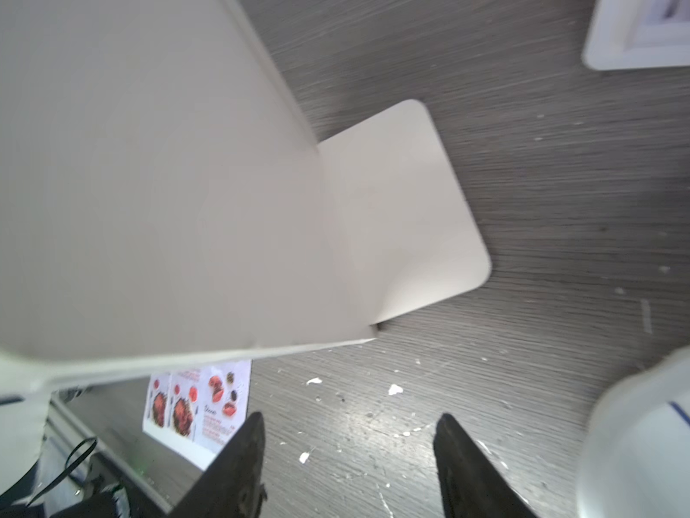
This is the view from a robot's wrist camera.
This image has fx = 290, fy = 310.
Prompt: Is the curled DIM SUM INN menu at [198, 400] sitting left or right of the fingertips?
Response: Left.

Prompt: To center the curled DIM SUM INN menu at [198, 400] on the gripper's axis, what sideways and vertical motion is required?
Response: Left: 0.180 m / down: 0.184 m.

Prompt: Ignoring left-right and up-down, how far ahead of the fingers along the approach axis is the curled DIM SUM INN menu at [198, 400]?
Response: 0.159 m.

